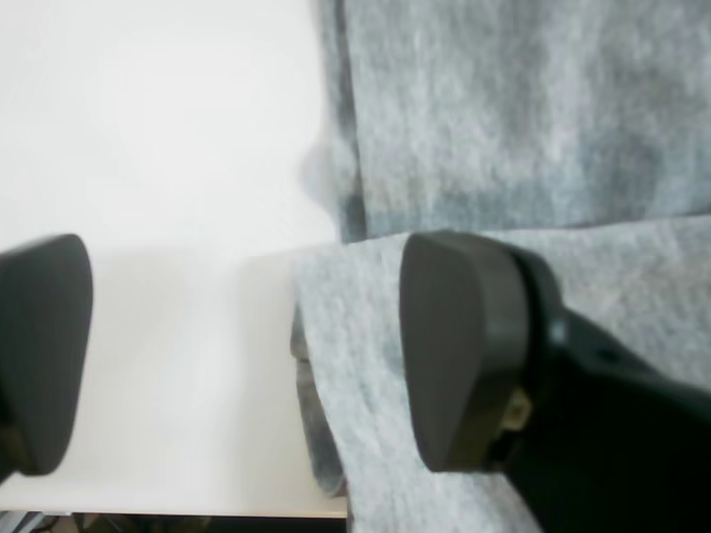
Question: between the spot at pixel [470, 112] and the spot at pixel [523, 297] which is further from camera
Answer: Looks like the spot at pixel [470, 112].

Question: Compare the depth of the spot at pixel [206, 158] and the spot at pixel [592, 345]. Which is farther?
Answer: Farther: the spot at pixel [206, 158]

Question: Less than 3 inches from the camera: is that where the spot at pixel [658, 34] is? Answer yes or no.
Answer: No.

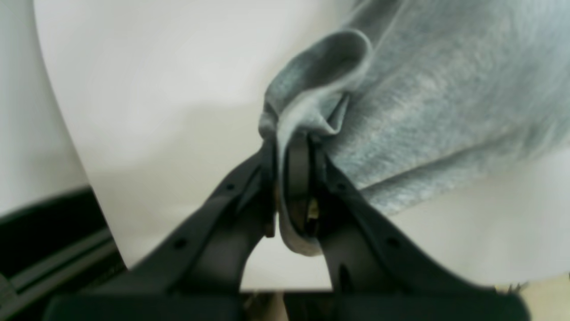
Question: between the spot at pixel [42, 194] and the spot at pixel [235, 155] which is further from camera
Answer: Looks like the spot at pixel [42, 194].

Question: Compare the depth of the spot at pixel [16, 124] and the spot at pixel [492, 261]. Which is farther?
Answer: Farther: the spot at pixel [16, 124]

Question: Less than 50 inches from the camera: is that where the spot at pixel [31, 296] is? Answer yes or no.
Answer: Yes.

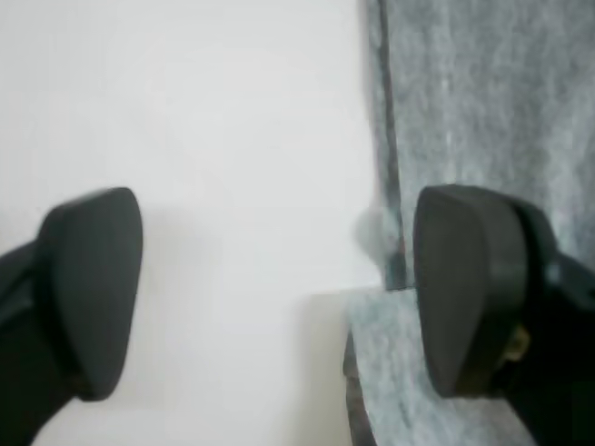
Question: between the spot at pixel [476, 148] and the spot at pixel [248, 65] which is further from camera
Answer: Looks like the spot at pixel [248, 65].

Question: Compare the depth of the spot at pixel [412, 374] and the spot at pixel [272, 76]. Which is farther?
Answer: Farther: the spot at pixel [272, 76]

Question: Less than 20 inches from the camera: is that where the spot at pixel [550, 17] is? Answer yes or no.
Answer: Yes.

